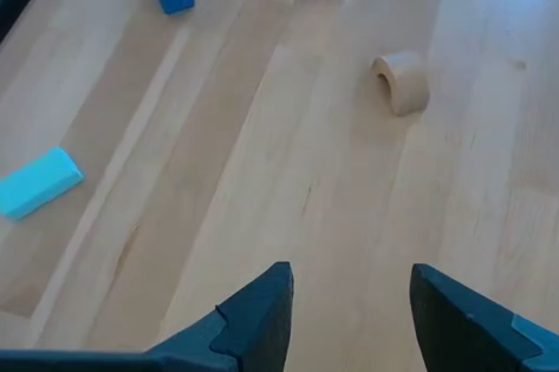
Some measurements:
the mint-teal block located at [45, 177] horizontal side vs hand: Left
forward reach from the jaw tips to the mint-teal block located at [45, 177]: 20 cm
